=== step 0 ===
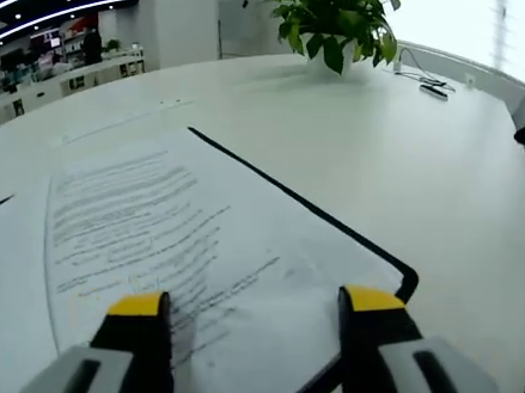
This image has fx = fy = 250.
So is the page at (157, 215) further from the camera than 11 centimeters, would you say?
yes
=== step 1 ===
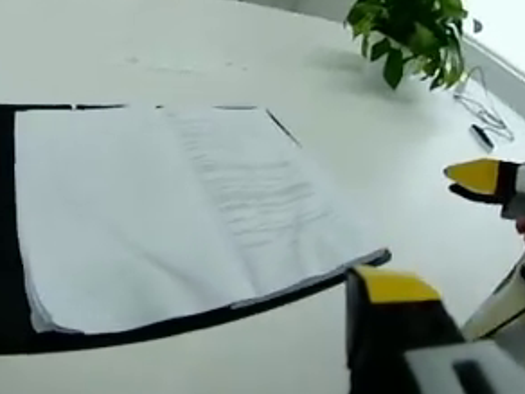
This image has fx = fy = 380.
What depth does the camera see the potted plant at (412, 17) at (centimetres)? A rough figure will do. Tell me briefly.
83 centimeters from the camera.
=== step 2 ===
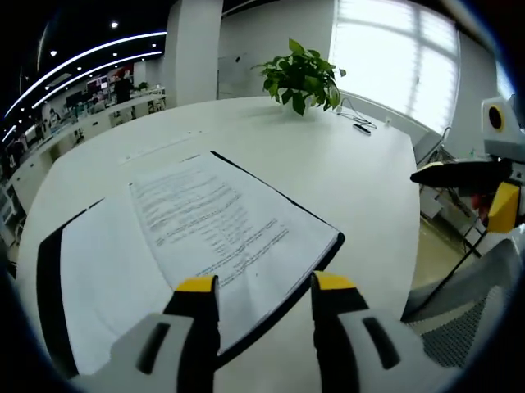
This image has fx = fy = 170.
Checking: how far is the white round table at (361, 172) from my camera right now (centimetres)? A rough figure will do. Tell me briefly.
Roughly 36 centimeters.
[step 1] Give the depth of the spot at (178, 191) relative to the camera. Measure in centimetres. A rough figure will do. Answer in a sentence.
The camera is 38 centimeters from the spot at (178, 191).
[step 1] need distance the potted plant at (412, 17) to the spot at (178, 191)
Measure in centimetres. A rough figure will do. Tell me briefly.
Approximately 77 centimeters.
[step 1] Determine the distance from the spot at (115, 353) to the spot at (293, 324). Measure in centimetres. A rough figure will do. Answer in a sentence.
It comes to 15 centimeters.
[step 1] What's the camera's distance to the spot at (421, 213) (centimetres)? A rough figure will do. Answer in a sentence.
The spot at (421, 213) sits about 54 centimeters away.
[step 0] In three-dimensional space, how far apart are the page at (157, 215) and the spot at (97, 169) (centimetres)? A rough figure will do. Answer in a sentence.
I'd say 12 centimeters.
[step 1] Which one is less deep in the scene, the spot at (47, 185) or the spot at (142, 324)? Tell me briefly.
The spot at (142, 324), it seems.
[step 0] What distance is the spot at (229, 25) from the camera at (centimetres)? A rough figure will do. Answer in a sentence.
I'd say 286 centimeters.
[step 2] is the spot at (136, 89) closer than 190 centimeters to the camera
no
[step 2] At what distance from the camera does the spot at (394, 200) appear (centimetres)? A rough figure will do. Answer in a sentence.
It's 29 centimeters away.
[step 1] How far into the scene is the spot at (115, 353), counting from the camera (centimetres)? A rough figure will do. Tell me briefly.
Looks like 24 centimeters.
